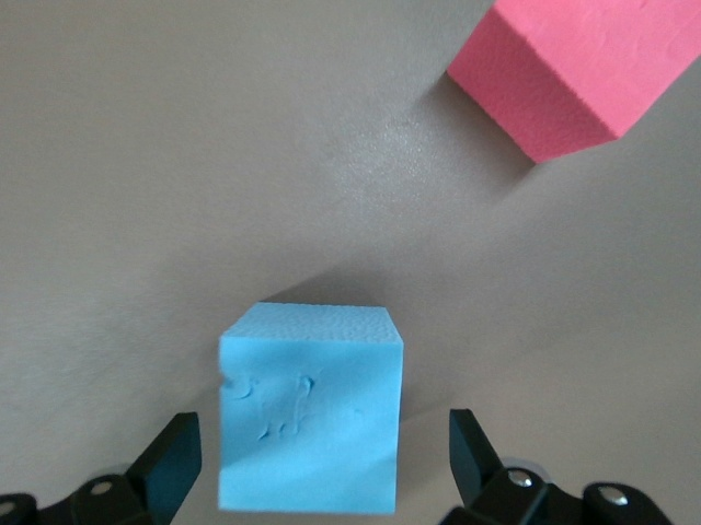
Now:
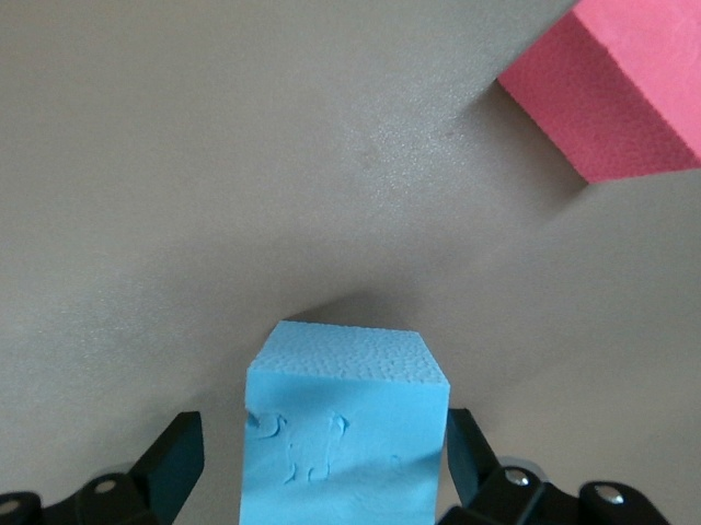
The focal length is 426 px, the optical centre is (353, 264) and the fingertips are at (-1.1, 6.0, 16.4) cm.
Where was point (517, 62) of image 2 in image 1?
[460, 54]
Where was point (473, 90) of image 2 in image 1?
[425, 82]
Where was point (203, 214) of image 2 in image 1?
[182, 208]
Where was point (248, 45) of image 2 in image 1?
[215, 48]
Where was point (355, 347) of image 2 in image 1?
[323, 319]
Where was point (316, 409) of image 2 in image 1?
[283, 370]
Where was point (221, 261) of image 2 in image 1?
[201, 251]
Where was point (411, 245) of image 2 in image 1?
[375, 227]
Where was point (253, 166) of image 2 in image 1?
[226, 161]
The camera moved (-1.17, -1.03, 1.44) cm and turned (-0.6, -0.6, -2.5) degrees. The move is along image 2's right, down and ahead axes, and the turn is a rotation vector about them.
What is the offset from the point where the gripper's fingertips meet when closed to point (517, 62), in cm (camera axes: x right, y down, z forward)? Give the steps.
Same point in image 1: (460, 54)
Lens distortion: small
Corrected for the turn = (460, 54) rotated by (0.6, 0.6, 2.5) degrees = (475, 53)
Parallax in x = 475 − 517 = -42 px
Pixels from centre = 475 − 353 = 122 px
Depth = (focal length × move right − pixels from centre × move ahead) / parallax = (426 × (-1.17) − 122 × 1.44) / (-42) = (-498.42 − 175.68) / (-42) = -674.1 / (-42) = 16.1 cm
Right of the camera ≈ 6.3 cm
Down from the camera ≈ -7.7 cm
From the fingertips = (right, down, depth) − fingertips = (6.3, -7.7, 16.1) − (-1.1, 6.0, 16.4) = (7.4, -13.7, -0.3) cm
Between the fingers? no
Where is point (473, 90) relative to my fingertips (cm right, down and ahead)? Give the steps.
Same point in image 1: (425, 82)
Lens distortion: small
Corrected for the turn = (425, 82) rotated by (0.6, 0.6, 2.5) degrees = (438, 80)
Parallax in x = 438 − 473 = -35 px
Pixels from centre = 438 − 353 = 85 px
Depth = (focal length × move right − pixels from centre × move ahead) / parallax = (426 × (-1.17) − 85 × 1.44) / (-35) = (-498.42 − 122.4) / (-35) = -620.82 / (-35) = 17.7 cm
Right of the camera = (x − centre x) × depth / focal length = (473 − 353) × 17.7 / 426 = 5.0 cm
Down from the camera = (y − centre y) × depth / focal length = (90 − 264) × 17.7 / 426 = -7.2 cm
From the fingertips = (right, down, depth) − fingertips = (5.0, -7.2, 17.7) − (-1.1, 6.0, 16.4) = (6.1, -13.2, 1.3) cm
Between the fingers? no
